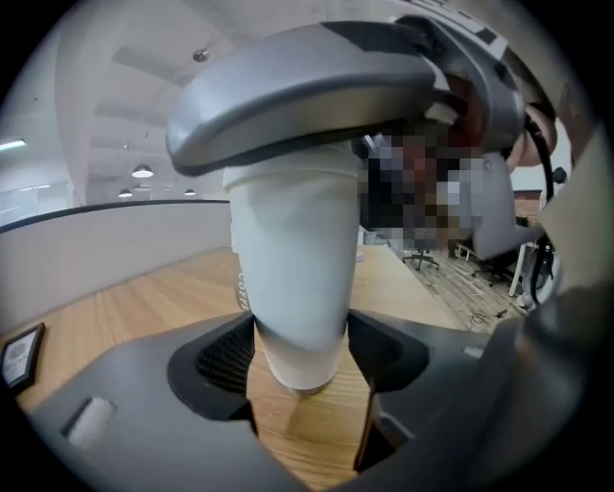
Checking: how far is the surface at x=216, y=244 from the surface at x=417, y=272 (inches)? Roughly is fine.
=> 105
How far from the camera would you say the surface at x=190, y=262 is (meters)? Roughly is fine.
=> 0.47
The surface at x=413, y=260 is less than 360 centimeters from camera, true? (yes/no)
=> Yes
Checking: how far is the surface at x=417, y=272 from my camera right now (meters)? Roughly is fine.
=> 1.96
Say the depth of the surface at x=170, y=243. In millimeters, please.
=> 469
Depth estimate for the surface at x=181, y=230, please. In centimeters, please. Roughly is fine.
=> 52
